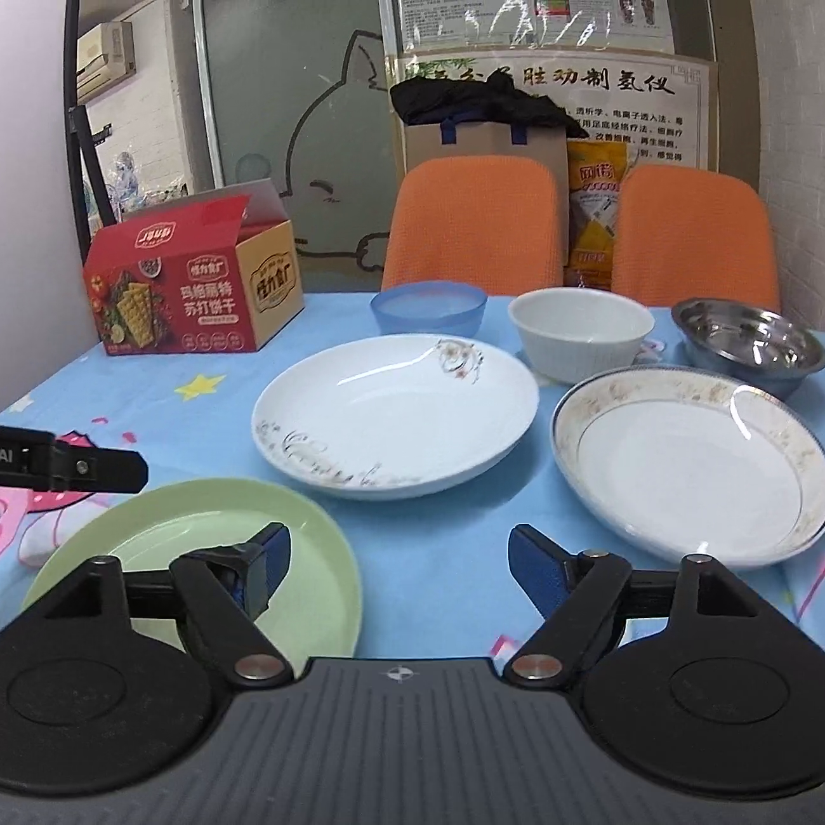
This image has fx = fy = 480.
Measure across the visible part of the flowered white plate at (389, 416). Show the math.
Actual span ≈ 16.9 cm
Edge pixels: (252, 427), (536, 407)
Span in pixels = sqrt((536 - 252)^2 + (427 - 407)^2) = 285 px
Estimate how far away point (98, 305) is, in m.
0.454
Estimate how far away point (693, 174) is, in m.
0.718
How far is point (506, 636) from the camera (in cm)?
17.6
